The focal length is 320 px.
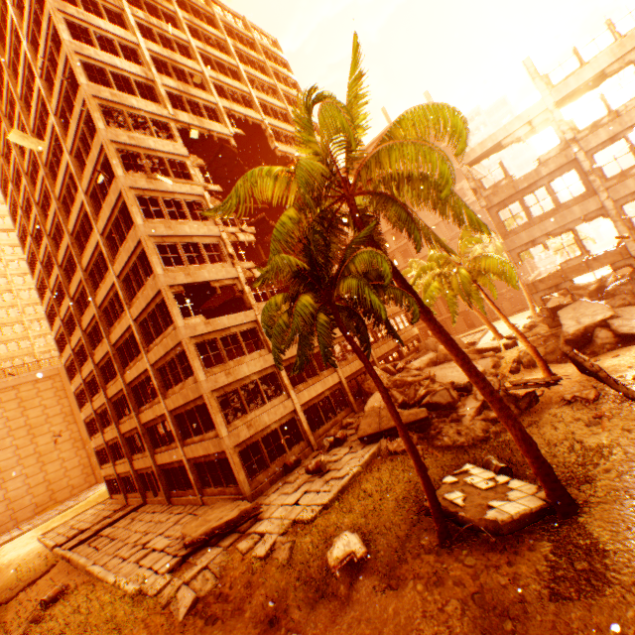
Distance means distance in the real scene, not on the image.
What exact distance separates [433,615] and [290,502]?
780cm

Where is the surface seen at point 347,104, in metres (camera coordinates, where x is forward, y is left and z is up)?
(8.46, -0.81, 5.67)

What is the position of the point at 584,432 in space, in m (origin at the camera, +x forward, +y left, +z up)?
(10.40, -8.76, -3.75)

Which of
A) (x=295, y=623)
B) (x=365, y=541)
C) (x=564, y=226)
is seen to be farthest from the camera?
(x=564, y=226)

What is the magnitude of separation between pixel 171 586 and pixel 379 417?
36.3 ft

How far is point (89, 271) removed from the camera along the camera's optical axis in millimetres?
23188

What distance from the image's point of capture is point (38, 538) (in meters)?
30.2

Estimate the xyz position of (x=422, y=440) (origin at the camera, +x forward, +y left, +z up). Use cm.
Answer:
(1467, -484, -566)

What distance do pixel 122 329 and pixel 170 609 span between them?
52.8ft

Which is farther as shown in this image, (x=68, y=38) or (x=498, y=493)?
(x=68, y=38)

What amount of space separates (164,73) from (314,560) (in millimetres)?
30519

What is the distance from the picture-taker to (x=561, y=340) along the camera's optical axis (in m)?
17.1

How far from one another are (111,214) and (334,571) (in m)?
21.0

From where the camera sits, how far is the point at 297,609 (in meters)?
8.78

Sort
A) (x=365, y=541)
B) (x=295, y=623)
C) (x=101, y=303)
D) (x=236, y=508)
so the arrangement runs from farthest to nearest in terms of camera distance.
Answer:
1. (x=101, y=303)
2. (x=236, y=508)
3. (x=365, y=541)
4. (x=295, y=623)

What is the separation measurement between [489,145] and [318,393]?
1893 centimetres

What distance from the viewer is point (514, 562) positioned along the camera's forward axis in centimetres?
695

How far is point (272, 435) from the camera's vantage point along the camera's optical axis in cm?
2650

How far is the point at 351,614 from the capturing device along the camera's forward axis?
7953 mm

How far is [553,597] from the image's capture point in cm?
591

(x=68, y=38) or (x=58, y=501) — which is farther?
(x=58, y=501)

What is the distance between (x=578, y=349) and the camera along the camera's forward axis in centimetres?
1616

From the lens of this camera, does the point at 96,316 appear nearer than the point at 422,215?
Yes
